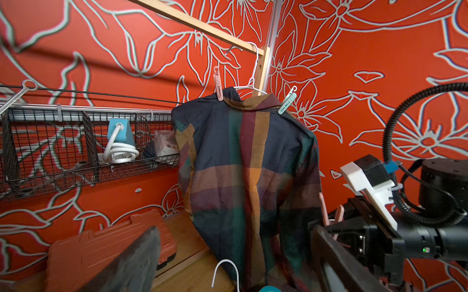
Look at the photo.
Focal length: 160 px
Q: In the wrist-mounted camera's frame, is an up or a down shift needed to point at the pink clothespin located at (218, 87)?
A: up
Q: Estimate the left/right move needed to align the gripper with the pink clothespin located at (218, 87). (Unit: inches) Count right as positive.
A: -1.7
Q: Sideways, where's the mint green clothespin located at (291, 95) compared to the fingertips, in inches? Use signs: + is right.
A: 5.3
Q: Tell me the along-axis distance from the gripper's tips to the plaid shirt located at (249, 174). (Unit: inches)
A: 9.9
Q: Estimate how far the plaid shirt located at (249, 174) sits to the left or right of the gripper tips. (Unit: inches) Count right as positive.
A: 1.2
Q: Moving forward 6 in along where it's aimed, does the hand stay short of the pink clothespin located at (218, 87)? Reply YES or NO.
A: YES
Q: If the end effector travels 9 in straight along where it's pointed, does it stop short of the mint green clothespin located at (291, 95)? Reply YES or NO.
A: YES
